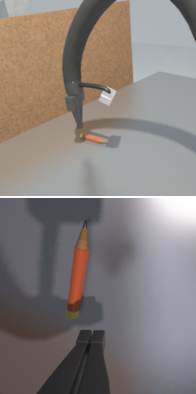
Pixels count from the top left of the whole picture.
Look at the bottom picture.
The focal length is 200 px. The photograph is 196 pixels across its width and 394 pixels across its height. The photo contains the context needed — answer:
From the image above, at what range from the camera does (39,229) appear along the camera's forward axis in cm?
21.0

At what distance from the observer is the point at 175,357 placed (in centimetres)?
26.5

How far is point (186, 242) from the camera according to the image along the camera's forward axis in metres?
0.184

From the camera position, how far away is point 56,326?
27.2 cm

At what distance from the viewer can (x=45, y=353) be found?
0.990ft

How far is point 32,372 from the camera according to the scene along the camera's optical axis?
12.87 inches

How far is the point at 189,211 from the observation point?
0.557ft

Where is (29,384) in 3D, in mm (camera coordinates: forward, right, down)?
(342, -102, 137)

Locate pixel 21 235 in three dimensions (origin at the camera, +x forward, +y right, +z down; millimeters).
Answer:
(217, -77, -64)

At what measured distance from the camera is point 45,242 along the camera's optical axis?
0.706ft

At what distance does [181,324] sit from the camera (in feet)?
0.774
